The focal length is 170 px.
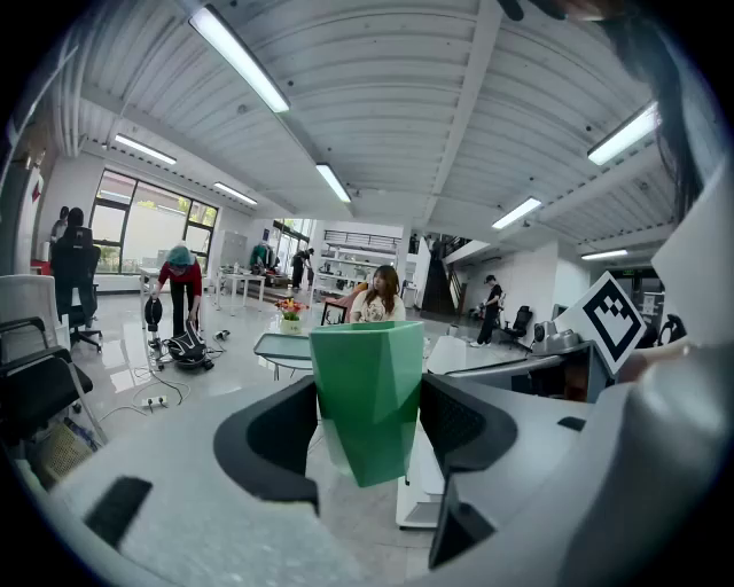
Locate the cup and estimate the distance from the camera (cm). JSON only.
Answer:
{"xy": [367, 394], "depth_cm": 6.4}

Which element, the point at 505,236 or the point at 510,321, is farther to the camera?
the point at 510,321

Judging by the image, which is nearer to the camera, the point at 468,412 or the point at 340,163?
the point at 468,412

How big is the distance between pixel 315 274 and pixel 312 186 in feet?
6.564

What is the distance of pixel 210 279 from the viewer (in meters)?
3.952

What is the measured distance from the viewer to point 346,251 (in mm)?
4286

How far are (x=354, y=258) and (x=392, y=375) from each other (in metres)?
4.345

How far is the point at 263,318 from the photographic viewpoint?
303.2 centimetres

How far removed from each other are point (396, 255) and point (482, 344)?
3.064 meters

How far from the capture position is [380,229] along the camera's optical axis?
4.676 meters

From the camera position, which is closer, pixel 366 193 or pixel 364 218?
pixel 366 193

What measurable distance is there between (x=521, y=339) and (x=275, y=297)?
6739mm

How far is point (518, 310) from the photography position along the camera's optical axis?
3.881 m

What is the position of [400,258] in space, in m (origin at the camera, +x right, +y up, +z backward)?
(0.841, 0.872, -4.310)

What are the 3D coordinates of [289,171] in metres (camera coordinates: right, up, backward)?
(-1.478, 2.305, -2.727)

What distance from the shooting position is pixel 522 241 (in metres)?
3.578

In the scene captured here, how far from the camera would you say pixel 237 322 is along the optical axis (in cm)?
249.2

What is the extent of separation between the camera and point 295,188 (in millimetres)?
3343
